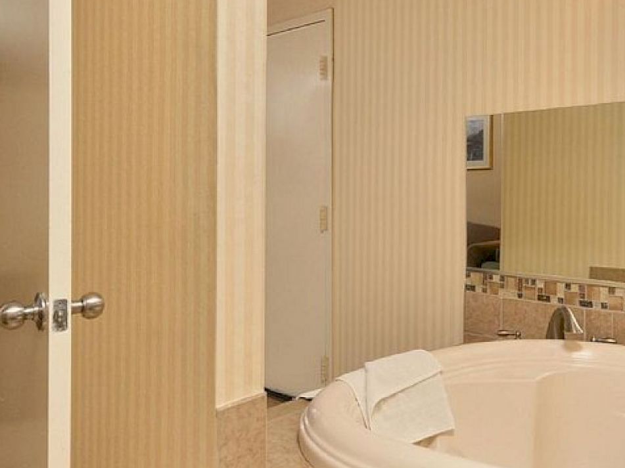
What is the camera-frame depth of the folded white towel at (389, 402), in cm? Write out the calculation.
Edge pixels: (361, 411), (446, 390)
Physical size across the line of sight ≈ 22.6 cm
Apparent size = √((446 - 361)² + (411 - 390)²) = 88 px
Focal length ≈ 600 px
Depth = focal length · physical size / apparent size = 600 · 22.6 / 88 = 154.1 cm
